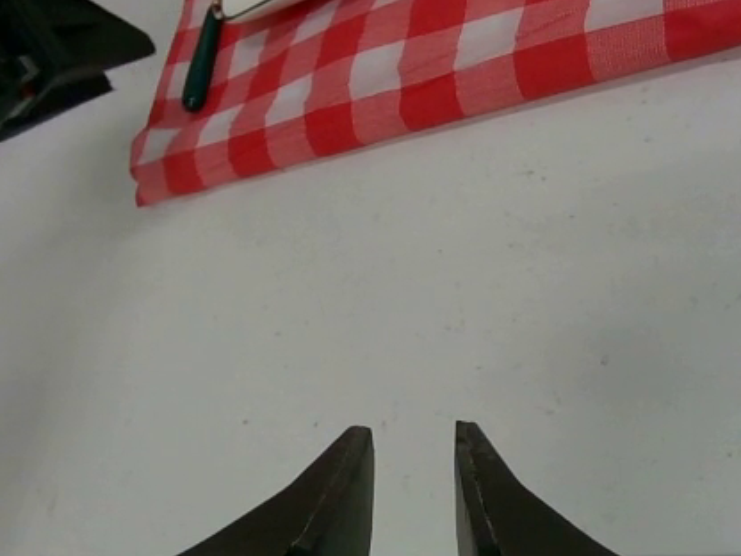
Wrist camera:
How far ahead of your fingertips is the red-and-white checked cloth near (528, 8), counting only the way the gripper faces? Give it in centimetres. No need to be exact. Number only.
23
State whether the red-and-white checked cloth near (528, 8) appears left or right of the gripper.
right
